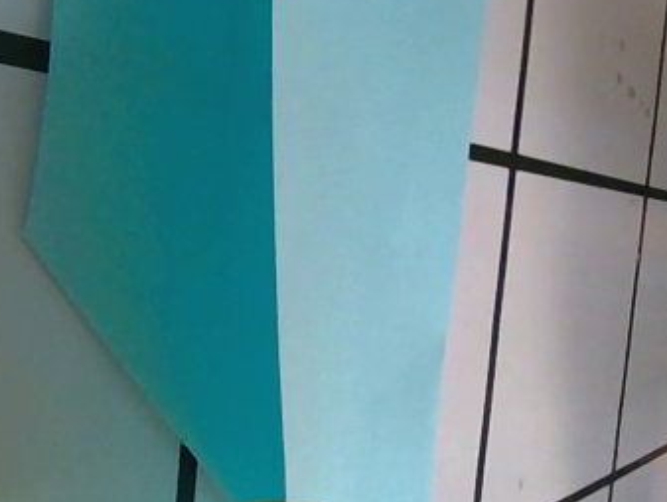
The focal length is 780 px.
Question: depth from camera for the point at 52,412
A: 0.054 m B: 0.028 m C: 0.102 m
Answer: C

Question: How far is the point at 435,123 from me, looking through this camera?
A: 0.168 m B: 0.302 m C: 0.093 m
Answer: A

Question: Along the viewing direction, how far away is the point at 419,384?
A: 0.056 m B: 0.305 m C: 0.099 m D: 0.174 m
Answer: D

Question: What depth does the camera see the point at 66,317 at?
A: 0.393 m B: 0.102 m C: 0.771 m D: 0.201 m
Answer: B

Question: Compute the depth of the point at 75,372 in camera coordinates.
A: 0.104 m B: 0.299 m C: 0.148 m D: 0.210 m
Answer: A

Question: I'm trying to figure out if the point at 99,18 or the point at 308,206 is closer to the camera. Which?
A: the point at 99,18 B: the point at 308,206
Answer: A

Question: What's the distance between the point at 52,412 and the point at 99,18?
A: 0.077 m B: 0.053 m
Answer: B

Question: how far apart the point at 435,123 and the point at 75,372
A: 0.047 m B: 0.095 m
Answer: B

